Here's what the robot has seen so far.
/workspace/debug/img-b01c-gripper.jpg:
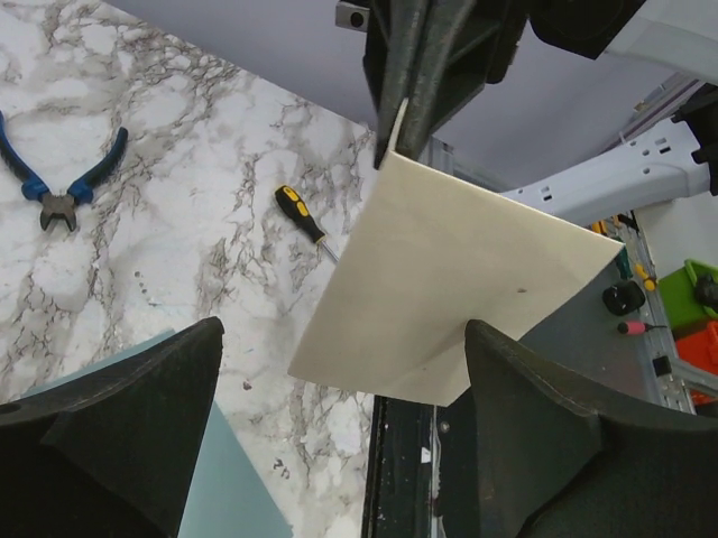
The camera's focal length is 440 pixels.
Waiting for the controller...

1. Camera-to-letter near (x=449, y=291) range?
0.141 m
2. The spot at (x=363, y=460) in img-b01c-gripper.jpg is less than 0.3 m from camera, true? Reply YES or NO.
NO
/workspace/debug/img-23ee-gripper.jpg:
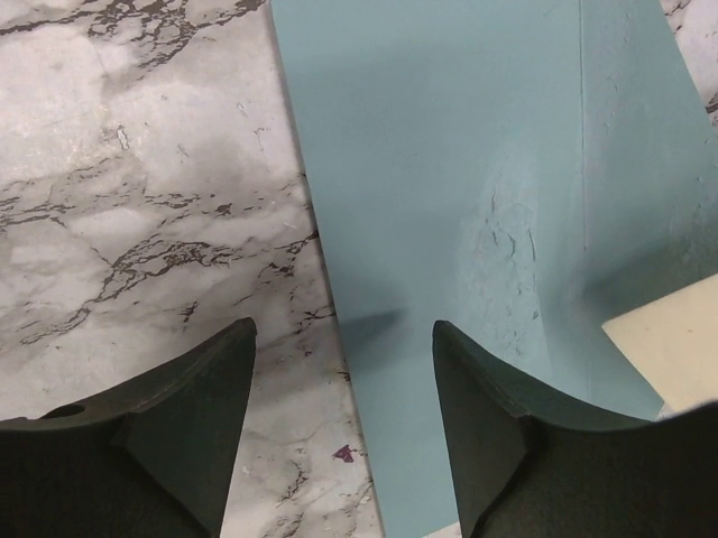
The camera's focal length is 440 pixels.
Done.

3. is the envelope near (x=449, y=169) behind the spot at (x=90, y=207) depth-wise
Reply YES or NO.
YES
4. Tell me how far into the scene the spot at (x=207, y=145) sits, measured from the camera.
0.134 m
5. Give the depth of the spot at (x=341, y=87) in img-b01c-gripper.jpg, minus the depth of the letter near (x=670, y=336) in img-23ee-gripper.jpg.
0.534 m
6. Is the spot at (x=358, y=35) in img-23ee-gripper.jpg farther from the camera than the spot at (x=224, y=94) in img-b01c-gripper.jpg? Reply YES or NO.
NO
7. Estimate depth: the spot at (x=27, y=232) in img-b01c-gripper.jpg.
0.408 m
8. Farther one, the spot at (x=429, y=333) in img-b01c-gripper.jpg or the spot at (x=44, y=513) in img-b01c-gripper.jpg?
The spot at (x=429, y=333) in img-b01c-gripper.jpg
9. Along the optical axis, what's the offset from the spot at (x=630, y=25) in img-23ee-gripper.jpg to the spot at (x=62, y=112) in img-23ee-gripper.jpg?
-0.047 m
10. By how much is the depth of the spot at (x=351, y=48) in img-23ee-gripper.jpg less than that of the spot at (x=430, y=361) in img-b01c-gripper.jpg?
0.025 m
